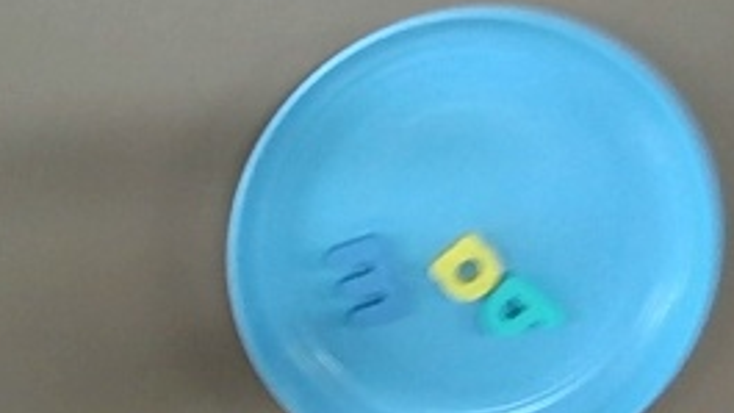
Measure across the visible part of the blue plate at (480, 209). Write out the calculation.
Real span ≈ 19.8 cm
Edges: (228, 245), (718, 245)
Apparent span = 718 - 228 = 490 px
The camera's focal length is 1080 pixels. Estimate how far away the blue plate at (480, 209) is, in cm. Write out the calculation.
Distance from the camera = focal length · real span / apparent span = 1080 · 19.8 / 490 = 43.6 cm
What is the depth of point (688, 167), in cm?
43.2
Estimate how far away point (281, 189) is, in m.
0.42
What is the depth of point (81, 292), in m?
0.44
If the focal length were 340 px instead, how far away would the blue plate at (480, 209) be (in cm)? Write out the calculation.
Distance from the camera = focal length · real span / apparent span = 340 · 19.8 / 490 = 13.7 cm
